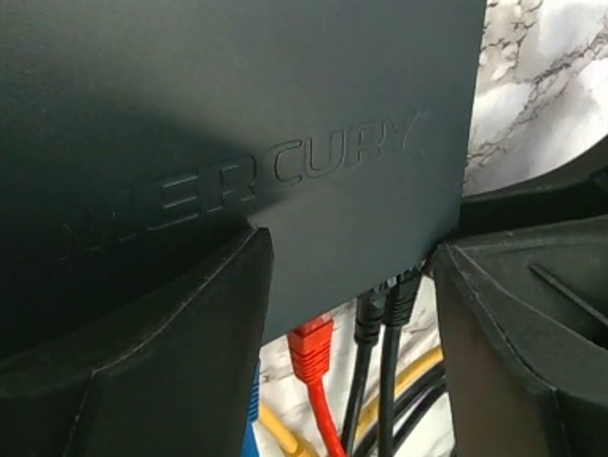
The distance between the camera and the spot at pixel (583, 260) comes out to 205 mm.
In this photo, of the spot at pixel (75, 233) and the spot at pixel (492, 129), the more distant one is the spot at pixel (492, 129).
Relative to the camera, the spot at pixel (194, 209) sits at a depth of 139 mm.
